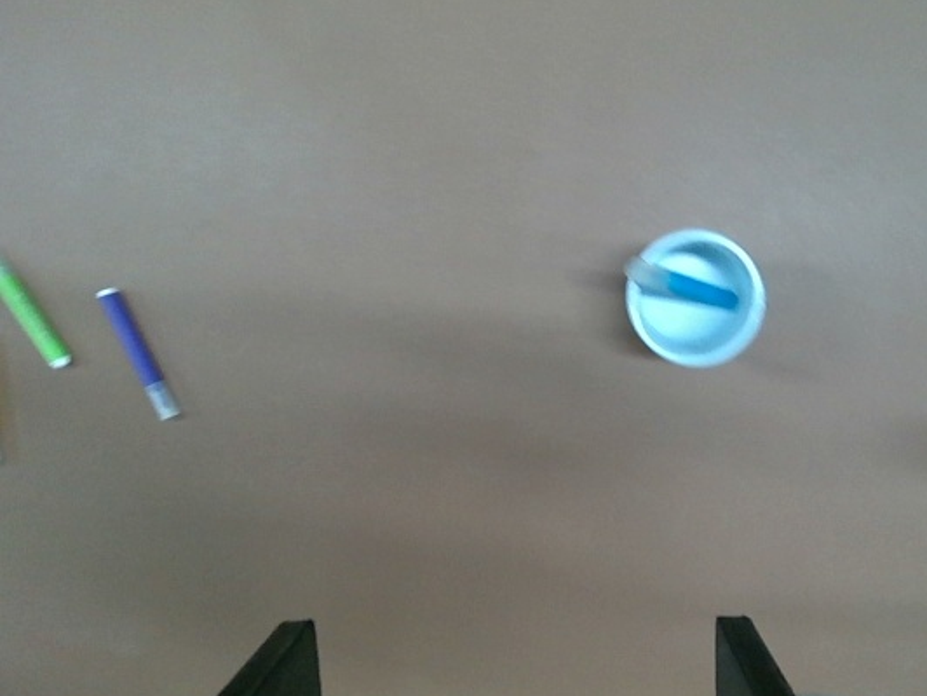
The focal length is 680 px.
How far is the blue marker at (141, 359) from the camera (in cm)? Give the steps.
True size ≈ 13.3 cm
Endpoints: (106, 289), (172, 418)
Apparent size = √((172 - 106)² + (418 - 289)²) = 145 px
Depth = focal length × true size / apparent size = 680 × 13.3 / 145 = 62.4 cm
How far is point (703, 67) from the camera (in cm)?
52.1
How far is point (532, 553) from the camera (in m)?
0.61
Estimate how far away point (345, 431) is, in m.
0.62
